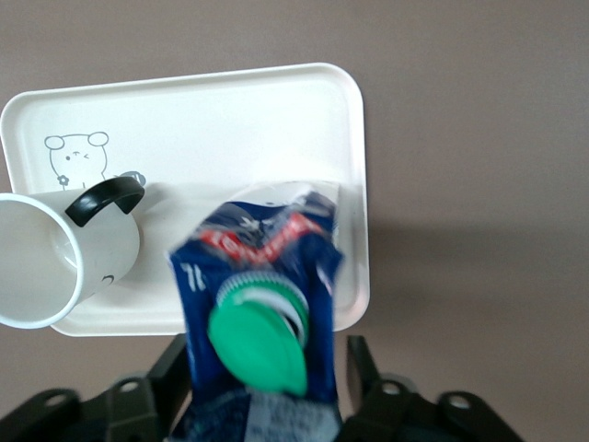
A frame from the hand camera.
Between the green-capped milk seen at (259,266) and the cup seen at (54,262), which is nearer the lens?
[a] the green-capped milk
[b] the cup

a

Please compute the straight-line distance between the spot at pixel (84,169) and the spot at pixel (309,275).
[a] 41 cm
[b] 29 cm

b

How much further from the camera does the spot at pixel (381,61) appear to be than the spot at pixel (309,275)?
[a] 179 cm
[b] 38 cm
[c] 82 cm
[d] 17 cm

d

